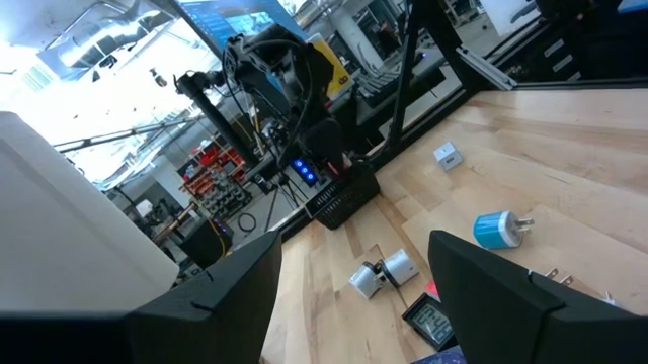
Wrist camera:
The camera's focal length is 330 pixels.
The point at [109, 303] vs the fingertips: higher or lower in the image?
lower
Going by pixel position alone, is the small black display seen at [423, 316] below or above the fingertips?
below
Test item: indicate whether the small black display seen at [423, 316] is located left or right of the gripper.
right
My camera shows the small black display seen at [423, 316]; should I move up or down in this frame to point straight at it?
down
